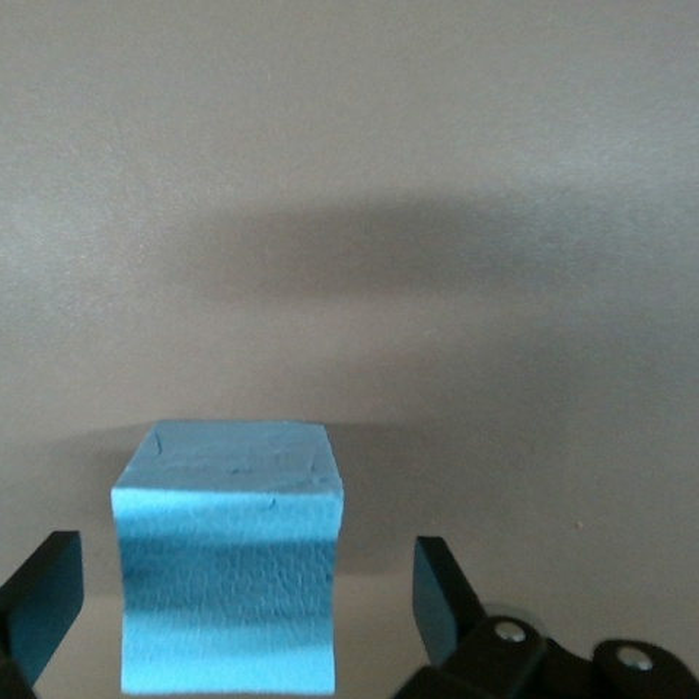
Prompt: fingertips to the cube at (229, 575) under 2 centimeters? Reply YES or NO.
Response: NO

